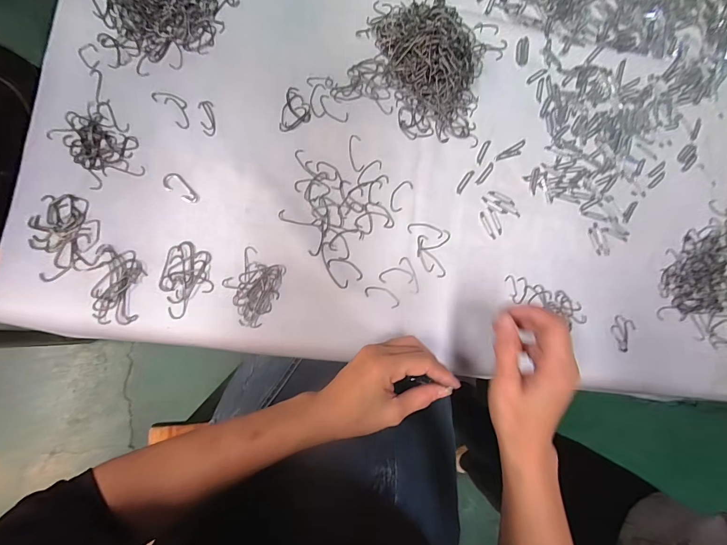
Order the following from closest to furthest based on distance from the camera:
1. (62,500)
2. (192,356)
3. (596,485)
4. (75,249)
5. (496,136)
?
(62,500), (75,249), (496,136), (596,485), (192,356)

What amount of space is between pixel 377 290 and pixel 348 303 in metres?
0.03

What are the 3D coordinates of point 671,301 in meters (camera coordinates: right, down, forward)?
(0.372, 0.035, 0.417)

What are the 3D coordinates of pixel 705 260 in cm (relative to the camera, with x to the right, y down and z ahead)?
(42.0, -1.4, 42.5)

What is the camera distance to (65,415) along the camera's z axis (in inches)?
38.30

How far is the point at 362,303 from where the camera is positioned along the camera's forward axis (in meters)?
0.36

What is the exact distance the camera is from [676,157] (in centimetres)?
44.5

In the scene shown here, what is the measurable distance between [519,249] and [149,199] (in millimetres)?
397

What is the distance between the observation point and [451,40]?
1.219ft

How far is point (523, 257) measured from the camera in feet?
1.31

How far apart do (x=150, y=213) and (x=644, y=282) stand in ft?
1.83

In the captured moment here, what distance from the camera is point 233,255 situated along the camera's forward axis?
0.35 m

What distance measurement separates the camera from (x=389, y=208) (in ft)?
1.26

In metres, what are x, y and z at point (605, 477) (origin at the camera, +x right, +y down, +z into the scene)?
(0.385, 0.327, 0.540)

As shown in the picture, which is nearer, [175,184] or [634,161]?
[175,184]

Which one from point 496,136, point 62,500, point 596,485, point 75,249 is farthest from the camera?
point 596,485

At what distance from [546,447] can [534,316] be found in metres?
0.11

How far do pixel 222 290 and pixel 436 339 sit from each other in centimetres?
22.6

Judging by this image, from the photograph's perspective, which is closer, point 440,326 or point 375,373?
point 375,373

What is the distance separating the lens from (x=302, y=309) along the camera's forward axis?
1.160 feet

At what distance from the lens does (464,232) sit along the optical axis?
394mm

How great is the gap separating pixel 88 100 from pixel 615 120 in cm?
59.3

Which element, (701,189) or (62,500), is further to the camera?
(701,189)
